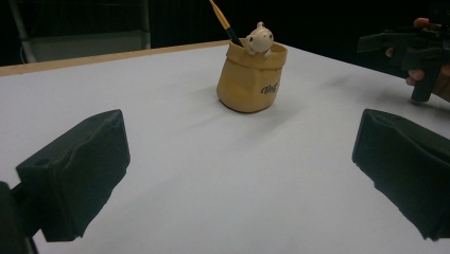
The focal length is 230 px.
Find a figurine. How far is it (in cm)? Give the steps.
Position in the image: (260, 39)
Endpoints: (247, 36), (273, 42)
Apparent size = √((273 - 247)² + (42 - 36)²) = 27 px
True size ≈ 2.9 cm
Depth = focal length · true size / apparent size = 230 · 2.9 / 27 = 24.7 cm
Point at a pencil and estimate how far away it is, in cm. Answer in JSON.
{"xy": [231, 34], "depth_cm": 28.0}
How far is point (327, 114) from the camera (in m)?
0.33
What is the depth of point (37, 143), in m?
0.21
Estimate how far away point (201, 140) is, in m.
0.24
